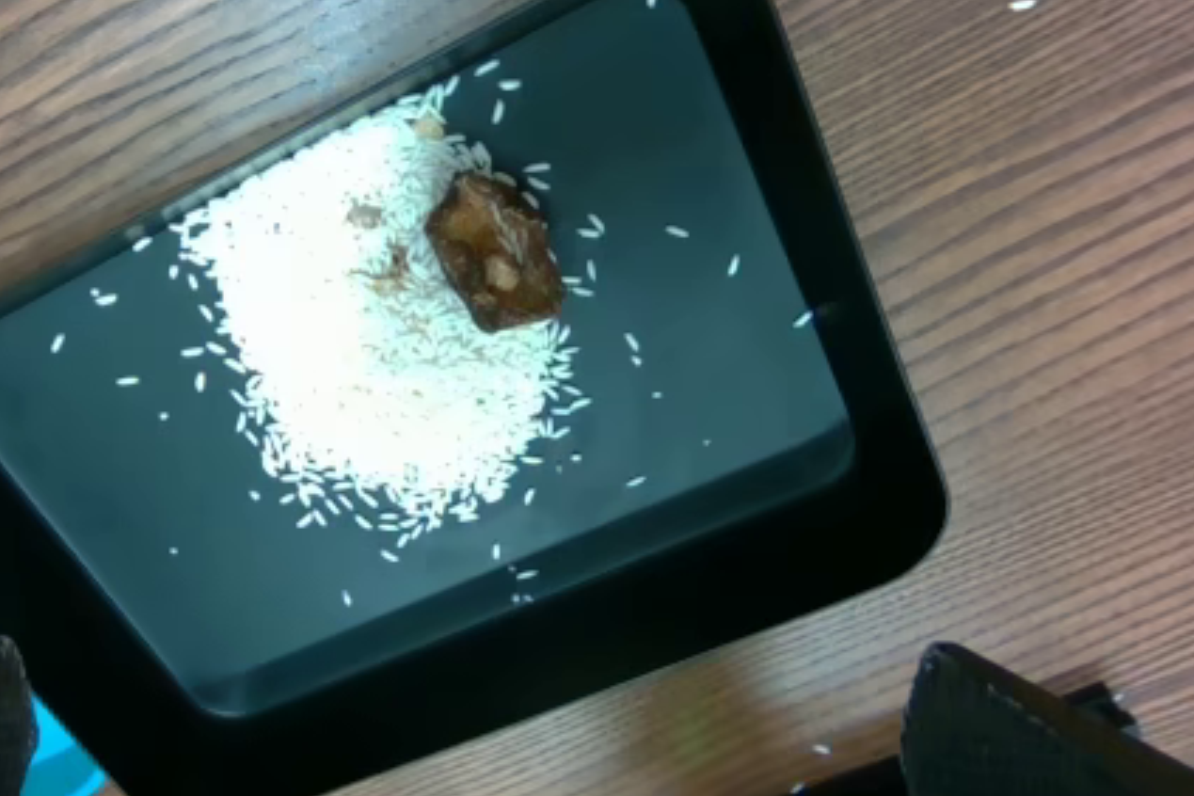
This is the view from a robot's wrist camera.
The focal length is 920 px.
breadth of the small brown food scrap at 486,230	3 centimetres
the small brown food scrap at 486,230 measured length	4 centimetres
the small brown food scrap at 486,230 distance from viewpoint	24 centimetres
